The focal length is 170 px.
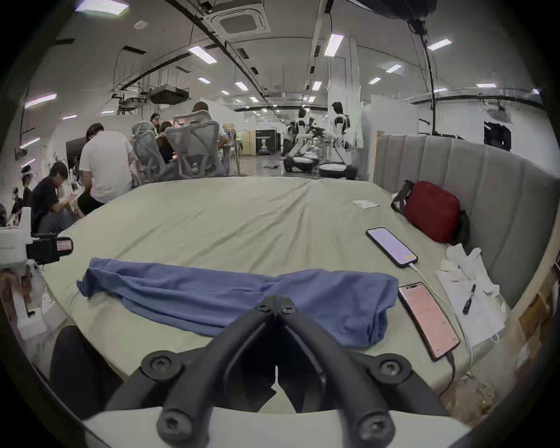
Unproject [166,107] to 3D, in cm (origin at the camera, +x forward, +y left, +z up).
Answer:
(472.1, 474.7, 486.7)

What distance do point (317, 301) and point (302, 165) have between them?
3.732m

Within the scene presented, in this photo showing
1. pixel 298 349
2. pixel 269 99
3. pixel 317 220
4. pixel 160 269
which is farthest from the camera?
pixel 269 99

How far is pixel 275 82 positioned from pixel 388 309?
26.683 feet

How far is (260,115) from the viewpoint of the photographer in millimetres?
6279

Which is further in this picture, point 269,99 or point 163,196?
point 269,99

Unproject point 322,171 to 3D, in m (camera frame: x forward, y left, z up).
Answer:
(2.880, -0.772, 0.961)

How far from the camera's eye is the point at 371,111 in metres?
2.255

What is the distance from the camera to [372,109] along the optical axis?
2184 mm

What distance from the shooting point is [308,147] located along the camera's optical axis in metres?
3.741

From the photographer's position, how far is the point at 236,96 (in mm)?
5844

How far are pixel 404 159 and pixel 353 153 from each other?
2.892 meters

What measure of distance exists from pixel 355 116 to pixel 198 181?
3658mm

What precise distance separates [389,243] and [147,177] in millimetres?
2215

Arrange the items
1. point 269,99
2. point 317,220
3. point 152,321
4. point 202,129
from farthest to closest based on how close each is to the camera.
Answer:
point 269,99, point 202,129, point 317,220, point 152,321

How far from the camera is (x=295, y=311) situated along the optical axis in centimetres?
8.4

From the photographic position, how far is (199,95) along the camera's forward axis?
5301 mm

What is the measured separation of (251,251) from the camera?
371mm

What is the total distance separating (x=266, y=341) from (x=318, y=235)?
372 mm

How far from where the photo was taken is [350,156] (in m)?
2.786

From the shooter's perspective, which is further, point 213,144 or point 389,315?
point 213,144

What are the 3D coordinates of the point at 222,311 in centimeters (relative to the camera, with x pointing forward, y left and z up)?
(20.1, 8.0, -12.1)

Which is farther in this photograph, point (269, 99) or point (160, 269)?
point (269, 99)
